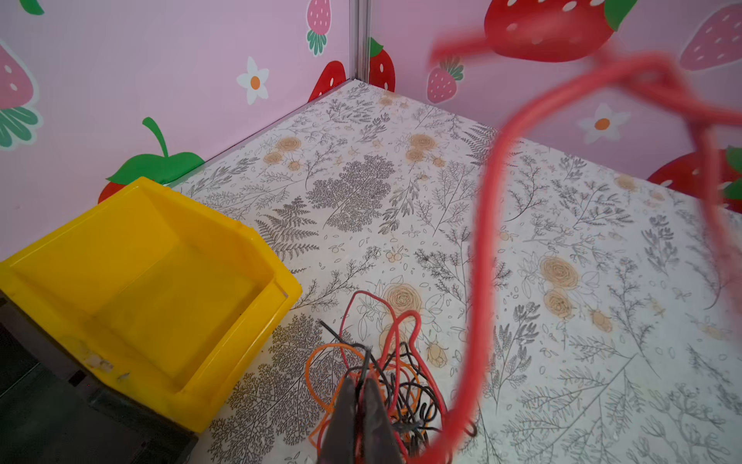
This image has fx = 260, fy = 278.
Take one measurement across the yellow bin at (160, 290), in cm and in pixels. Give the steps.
Real size ~ 18.4 cm
Edge pixels: (65, 225), (252, 358)
Apparent size = sqrt((252 - 65)**2 + (358 - 225)**2) = 229 px
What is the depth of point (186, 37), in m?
0.333
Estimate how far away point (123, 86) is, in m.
0.304
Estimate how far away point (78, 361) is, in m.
0.154
